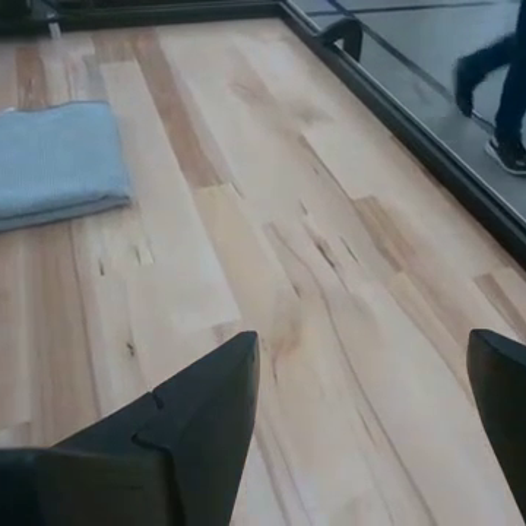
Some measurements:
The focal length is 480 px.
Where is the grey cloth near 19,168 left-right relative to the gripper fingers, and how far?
Left: 26 centimetres
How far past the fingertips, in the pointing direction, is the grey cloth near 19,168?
29 centimetres
